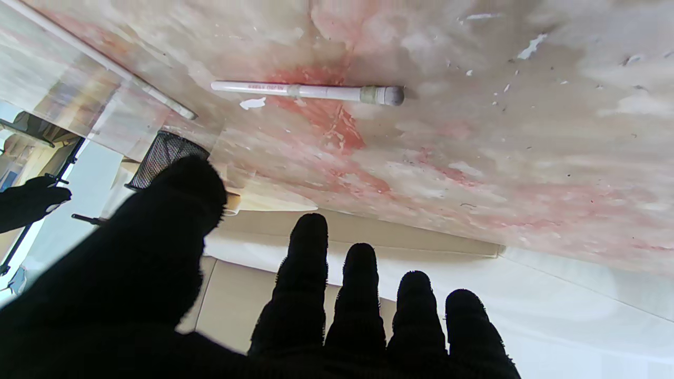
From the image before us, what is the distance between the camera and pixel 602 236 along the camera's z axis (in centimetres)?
30.2

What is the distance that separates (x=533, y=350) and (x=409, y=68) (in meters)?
0.41

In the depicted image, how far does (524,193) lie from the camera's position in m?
0.26

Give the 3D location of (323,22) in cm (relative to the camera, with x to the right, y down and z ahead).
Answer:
(-0.9, -8.8, 14.7)

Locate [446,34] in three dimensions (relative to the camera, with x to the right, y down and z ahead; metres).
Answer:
(0.049, -0.073, 0.132)

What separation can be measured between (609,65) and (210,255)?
0.76 metres

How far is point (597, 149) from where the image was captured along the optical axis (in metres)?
0.17

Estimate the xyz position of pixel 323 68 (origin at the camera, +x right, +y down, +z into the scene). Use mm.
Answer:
(-11, -79, 182)

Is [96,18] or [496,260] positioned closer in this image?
[96,18]

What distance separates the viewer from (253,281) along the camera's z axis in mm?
623

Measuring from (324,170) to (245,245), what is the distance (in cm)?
37.8

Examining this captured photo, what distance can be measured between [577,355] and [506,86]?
0.39 m

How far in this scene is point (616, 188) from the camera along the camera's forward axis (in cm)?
20.8

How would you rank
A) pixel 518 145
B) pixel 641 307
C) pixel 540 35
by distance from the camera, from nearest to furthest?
pixel 540 35
pixel 518 145
pixel 641 307

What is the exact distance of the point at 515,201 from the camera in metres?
0.29

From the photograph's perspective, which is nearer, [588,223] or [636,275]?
[588,223]

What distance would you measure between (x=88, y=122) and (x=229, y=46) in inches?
21.76

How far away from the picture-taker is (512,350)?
1.252 feet

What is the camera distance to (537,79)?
13.9 centimetres

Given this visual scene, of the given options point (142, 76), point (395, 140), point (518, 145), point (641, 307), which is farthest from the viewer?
point (641, 307)

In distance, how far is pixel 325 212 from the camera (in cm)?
61.9

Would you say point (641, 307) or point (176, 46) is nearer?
point (176, 46)

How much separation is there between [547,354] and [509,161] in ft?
1.01
